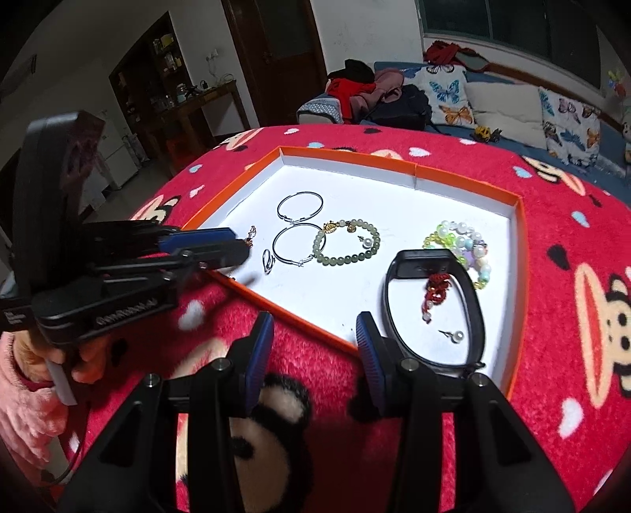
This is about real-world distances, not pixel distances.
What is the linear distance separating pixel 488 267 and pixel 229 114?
2.902 metres

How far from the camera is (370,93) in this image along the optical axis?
114.2cm

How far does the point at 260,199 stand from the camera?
278mm

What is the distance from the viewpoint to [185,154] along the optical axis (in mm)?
2272

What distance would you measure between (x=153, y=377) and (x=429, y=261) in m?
0.169

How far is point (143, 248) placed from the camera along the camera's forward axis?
0.473 ft

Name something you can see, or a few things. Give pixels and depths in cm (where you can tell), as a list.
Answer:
- small silver ring [268,261]
- pastel bead bracelet [462,249]
- red cartoon-monkey blanket [572,316]
- green bead bracelet [347,242]
- orange-rimmed white tray [517,253]: 14.9 cm
- red knot charm [436,290]: 15.5 cm

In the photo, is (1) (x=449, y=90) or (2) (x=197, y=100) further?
(2) (x=197, y=100)

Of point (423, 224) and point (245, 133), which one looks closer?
point (423, 224)

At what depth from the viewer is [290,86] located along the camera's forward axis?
6.206ft

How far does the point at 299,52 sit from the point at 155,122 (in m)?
1.517

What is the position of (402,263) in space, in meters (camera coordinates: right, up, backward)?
(0.060, -0.005, -0.160)

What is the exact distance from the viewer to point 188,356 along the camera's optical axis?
0.161 metres

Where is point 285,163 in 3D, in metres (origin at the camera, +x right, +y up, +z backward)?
(-0.043, 0.130, -0.318)

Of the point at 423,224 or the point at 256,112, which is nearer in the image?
the point at 423,224

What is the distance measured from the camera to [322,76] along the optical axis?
161.2 cm

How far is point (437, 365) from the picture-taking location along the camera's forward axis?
0.117 metres

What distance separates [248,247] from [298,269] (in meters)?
0.049
